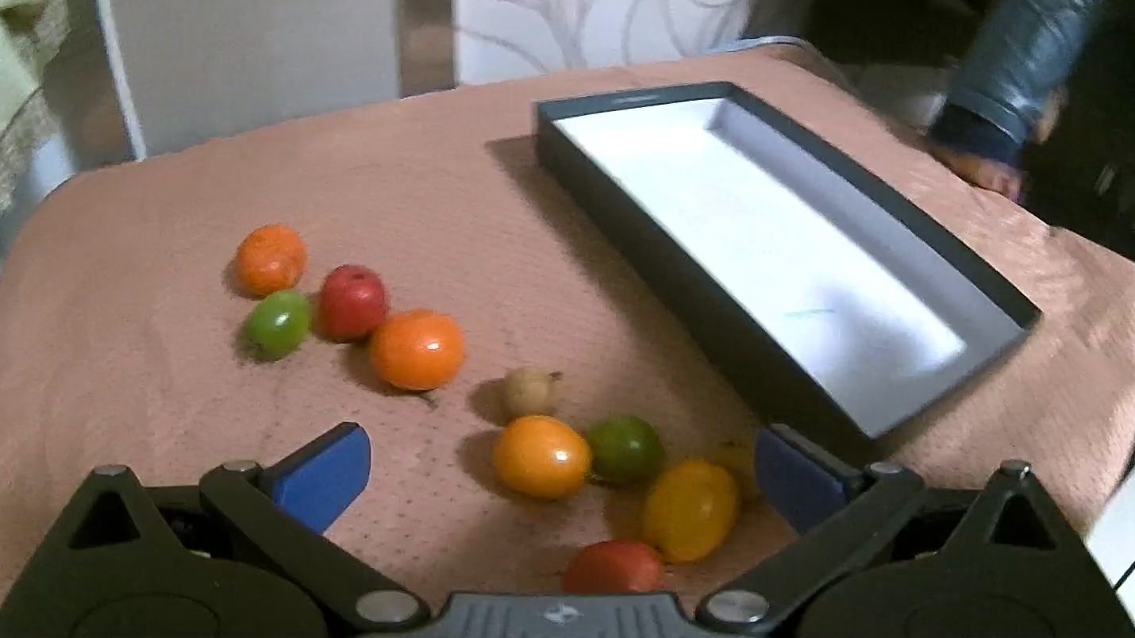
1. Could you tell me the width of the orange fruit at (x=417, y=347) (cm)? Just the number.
4
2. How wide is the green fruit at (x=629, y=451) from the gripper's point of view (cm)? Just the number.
3
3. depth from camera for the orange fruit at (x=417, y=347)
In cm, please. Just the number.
23
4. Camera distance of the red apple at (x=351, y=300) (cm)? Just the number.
26
